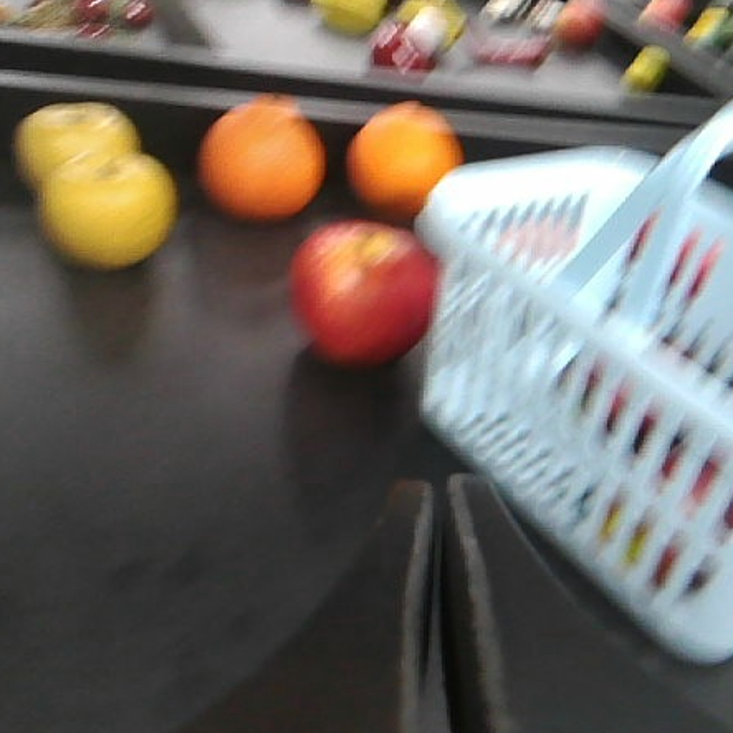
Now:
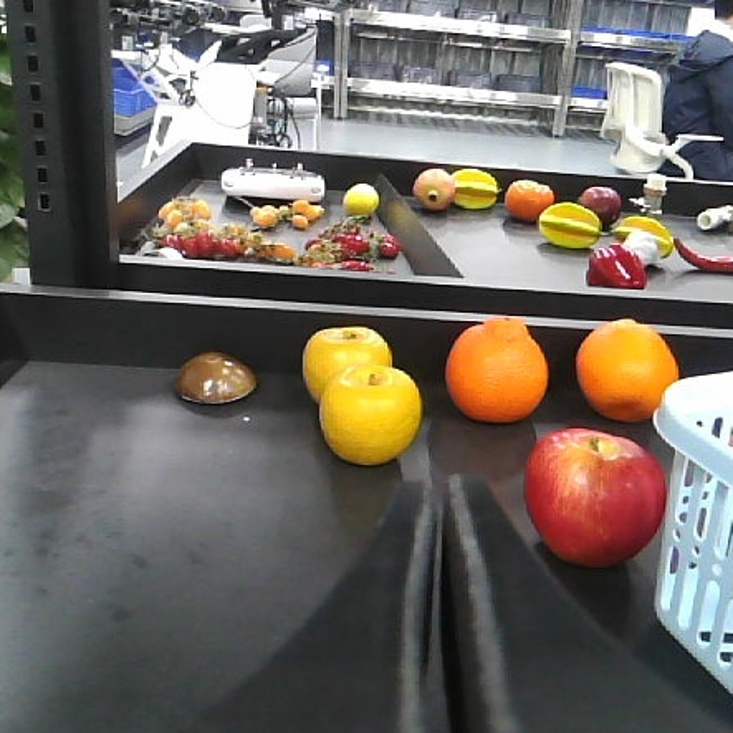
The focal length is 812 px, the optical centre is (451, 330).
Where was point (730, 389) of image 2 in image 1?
[506, 181]
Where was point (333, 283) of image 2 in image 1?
[58, 55]
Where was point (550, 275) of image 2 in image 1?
[327, 54]
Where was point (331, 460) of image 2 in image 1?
[63, 264]
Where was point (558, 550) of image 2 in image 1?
[327, 353]
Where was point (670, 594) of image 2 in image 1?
[442, 388]
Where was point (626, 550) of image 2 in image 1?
[399, 346]
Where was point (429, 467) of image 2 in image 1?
[188, 268]
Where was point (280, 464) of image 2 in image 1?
[1, 269]
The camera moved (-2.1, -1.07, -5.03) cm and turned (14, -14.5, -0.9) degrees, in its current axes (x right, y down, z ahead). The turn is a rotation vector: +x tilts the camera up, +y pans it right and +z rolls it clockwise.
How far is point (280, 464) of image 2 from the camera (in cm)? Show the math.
Same point in image 1: (1, 269)
Lens distortion: small
Corrected for the turn = (1, 269) rotated by (-14, 14.5, 0.9) degrees = (238, 461)
Shift in x = 238 - 280 = -42 px
Pixels from centre = 238 - 451 = -213 px
Depth = (focal length × move right - pixels from centre × move ahead) / shift = (812 × (-2.1) - (-213) × (-5.03)) / (-42) = (-1705.2 - 1071.39) / (-42) = -2776.59 / (-42) = 66.1 cm
